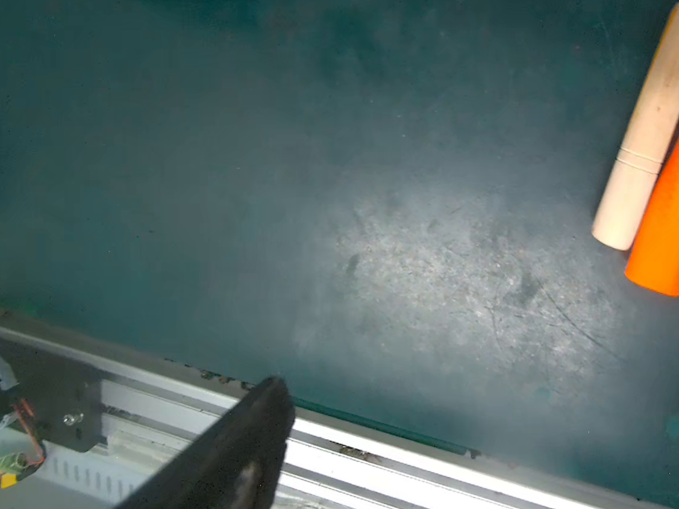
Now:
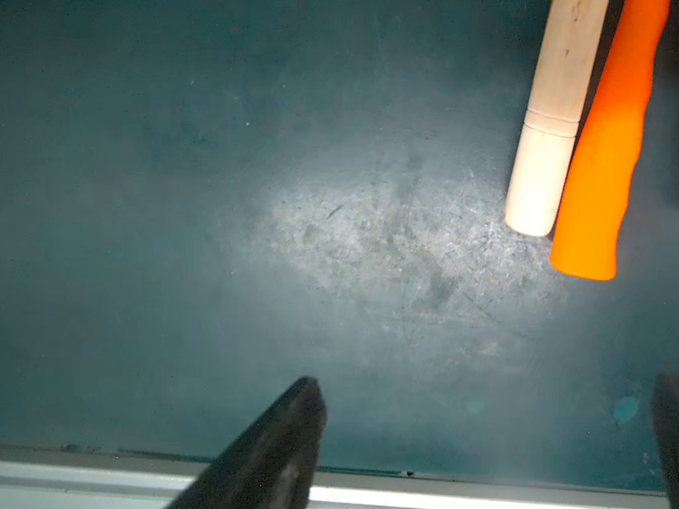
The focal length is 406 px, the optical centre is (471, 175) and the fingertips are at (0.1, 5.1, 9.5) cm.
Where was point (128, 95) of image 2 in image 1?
[324, 106]
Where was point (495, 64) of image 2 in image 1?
[597, 112]
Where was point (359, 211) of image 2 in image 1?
[474, 213]
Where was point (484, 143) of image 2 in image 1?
[581, 171]
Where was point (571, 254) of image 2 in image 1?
[644, 269]
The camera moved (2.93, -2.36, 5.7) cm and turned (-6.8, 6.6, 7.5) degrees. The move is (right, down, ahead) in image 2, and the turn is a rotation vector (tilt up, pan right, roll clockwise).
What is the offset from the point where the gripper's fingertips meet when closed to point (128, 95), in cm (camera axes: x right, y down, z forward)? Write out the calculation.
Match in image 1: (324, 106)
Lens distortion: small
With the camera's turn undone = (324, 106) rotated by (6.8, -6.6, -7.5) degrees = (252, 75)
Disparity in x = 252 - 128 = 124 px
Pixels from centre = 252 - 471 = -219 px
Depth = (focal length * move right - pixels from centre * move ahead) / disparity = (406 * 2.93 - (-219) * 5.7) / 124 = (1189.58 - (-1248.3)) / 124 = 2437.88 / 124 = 19.7 cm
Right of the camera ≈ -16.7 cm
Down from the camera ≈ -3.6 cm
Offset = (right, down, depth) - fingertips = (-16.7, -3.6, 19.7) - (0.1, 5.1, 9.5) = (-16.8, -8.7, 10.2) cm
Is that point where the fingertips would close? no
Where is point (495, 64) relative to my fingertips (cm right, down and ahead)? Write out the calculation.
Match in image 1: (597, 112)
Lens distortion: small
With the camera's turn undone = (597, 112) rotated by (6.8, -6.6, -7.5) degrees = (538, 51)
Disparity in x = 538 - 495 = 43 px
Pixels from centre = 538 - 471 = 67 px
Depth = (focal length * move right - pixels from centre * move ahead) / disparity = (406 * 2.93 - 67 * 5.7) / 43 = (1189.58 - 381.9) / 43 = 807.68 / 43 = 18.8 cm
Right of the camera ≈ 1.1 cm
Down from the camera ≈ -4.8 cm
Offset = (right, down, depth) - fingertips = (1.1, -4.8, 18.8) - (0.1, 5.1, 9.5) = (1.0, -9.9, 9.3) cm
Is that point where the fingertips would close? no
